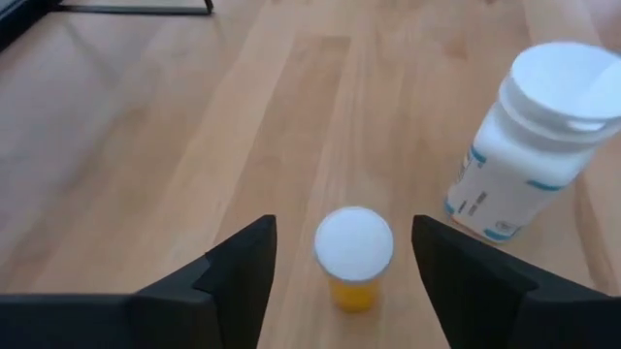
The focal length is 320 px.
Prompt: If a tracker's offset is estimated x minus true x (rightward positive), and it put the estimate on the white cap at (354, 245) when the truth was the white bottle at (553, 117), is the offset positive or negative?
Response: negative

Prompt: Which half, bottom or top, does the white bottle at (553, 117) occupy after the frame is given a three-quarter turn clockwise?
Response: top

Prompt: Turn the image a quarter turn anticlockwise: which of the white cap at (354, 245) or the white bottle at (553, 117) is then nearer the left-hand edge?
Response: the white bottle

